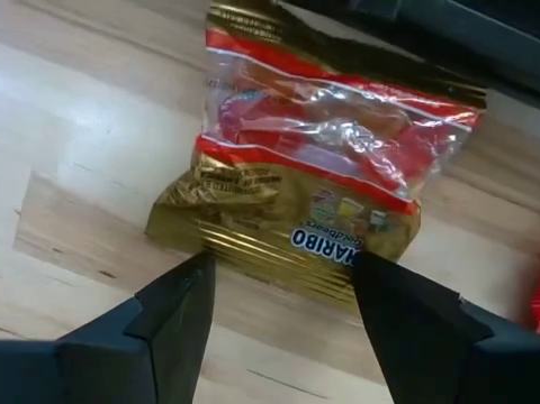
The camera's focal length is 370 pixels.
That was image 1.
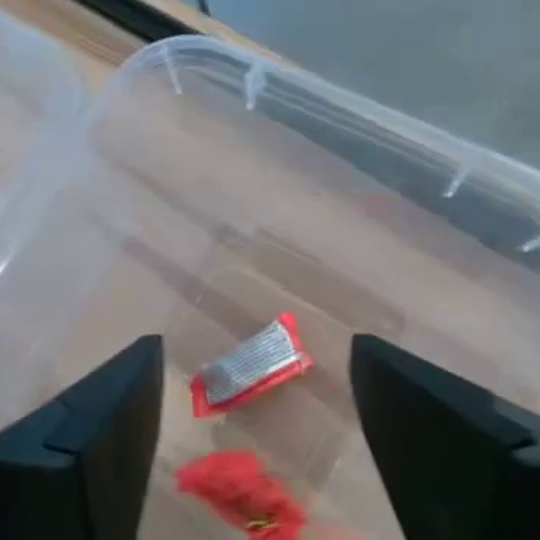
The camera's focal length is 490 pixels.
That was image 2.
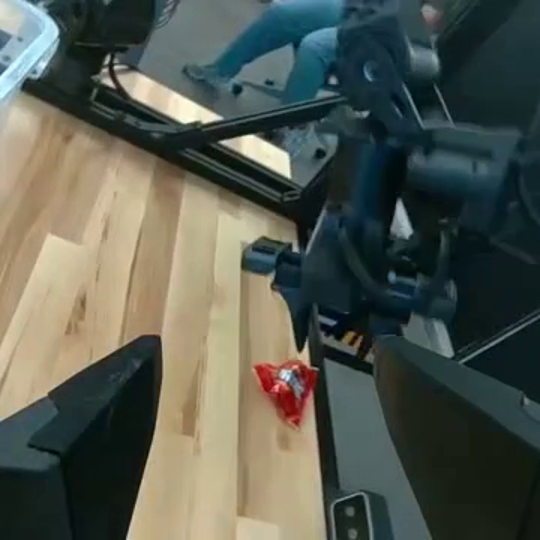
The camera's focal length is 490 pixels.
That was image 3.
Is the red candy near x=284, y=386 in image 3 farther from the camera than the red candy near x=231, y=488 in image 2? yes
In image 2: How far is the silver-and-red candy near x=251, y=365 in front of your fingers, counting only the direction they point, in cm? 17.1 cm
